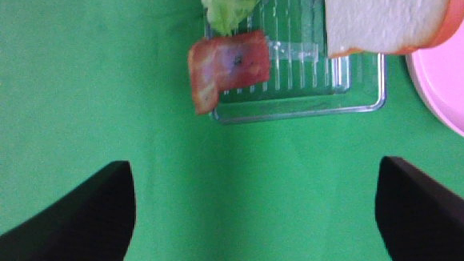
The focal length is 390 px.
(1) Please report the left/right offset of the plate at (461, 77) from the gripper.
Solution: 19.2 cm to the right
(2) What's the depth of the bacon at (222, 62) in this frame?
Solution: approximately 31.6 cm
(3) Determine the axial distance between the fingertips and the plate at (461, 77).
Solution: approximately 23.8 cm
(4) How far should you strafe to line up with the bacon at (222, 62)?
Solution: 2.2 cm to the left
